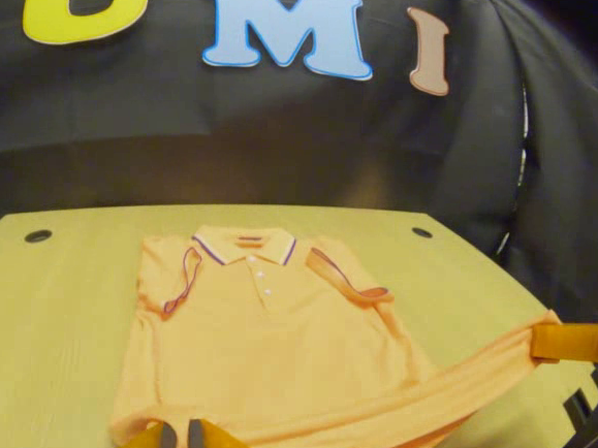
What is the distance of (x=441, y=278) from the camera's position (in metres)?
0.615

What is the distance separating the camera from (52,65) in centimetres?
51.9

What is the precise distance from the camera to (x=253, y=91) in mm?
692

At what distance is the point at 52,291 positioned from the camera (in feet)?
1.193

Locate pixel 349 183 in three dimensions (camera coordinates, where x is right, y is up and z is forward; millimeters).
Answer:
(138, 123, 869)

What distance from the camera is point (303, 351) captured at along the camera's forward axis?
14.03 inches

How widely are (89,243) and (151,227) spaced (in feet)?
0.438

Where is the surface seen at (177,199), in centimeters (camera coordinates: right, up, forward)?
(-28.1, 7.0, 73.8)

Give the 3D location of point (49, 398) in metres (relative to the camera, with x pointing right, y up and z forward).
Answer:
(-0.223, -0.185, 0.200)

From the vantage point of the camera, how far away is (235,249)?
0.565 meters

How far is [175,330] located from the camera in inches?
13.68

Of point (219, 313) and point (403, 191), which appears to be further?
point (403, 191)

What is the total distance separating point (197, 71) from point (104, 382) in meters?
0.685

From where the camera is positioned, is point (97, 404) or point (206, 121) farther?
point (206, 121)

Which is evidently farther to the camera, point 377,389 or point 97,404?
point 377,389

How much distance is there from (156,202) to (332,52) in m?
0.595

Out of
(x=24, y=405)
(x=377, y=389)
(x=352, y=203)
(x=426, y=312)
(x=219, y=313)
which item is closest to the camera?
(x=24, y=405)

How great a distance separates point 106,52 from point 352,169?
2.172 feet

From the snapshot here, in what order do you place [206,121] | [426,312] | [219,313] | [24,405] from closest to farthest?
[24,405] → [219,313] → [426,312] → [206,121]

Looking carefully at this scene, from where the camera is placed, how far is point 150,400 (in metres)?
0.242

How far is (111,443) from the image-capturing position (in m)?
0.182

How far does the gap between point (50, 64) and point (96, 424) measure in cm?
80.2

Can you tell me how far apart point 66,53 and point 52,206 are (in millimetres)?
443
